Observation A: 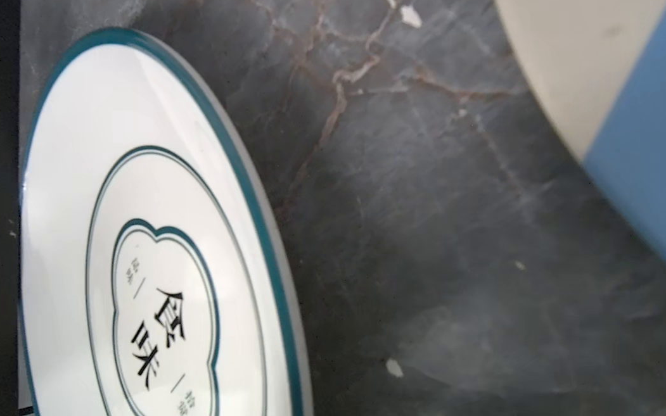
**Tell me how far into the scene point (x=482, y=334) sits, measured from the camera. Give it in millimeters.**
89 millimeters

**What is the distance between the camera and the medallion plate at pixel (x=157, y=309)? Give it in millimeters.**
160 millimeters

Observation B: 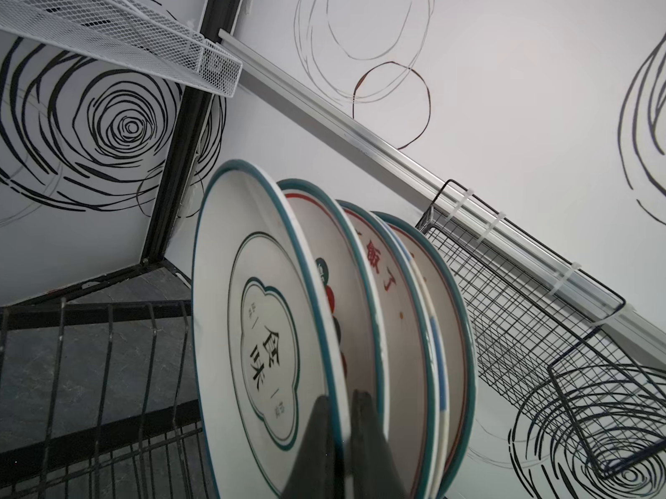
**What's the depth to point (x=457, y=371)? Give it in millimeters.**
146 millimeters

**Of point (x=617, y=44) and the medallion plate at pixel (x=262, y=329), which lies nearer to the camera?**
the medallion plate at pixel (x=262, y=329)

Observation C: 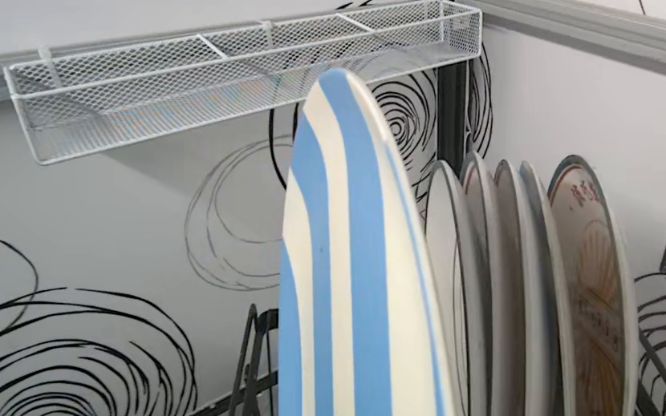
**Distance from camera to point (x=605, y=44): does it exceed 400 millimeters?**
yes

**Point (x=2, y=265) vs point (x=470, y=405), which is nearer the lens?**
point (x=470, y=405)

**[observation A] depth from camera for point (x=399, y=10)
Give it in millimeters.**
98 millimeters

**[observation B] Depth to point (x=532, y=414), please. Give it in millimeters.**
448 millimeters

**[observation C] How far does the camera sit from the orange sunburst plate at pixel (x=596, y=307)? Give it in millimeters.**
242 millimeters

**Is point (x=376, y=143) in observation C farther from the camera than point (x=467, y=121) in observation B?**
no

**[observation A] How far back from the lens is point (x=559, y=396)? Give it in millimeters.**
80 millimeters

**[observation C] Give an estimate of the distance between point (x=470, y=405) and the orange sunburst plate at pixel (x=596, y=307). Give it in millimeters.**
76 millimeters

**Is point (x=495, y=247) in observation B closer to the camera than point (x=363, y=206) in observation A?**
no

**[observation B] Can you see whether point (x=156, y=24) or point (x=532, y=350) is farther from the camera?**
point (x=532, y=350)

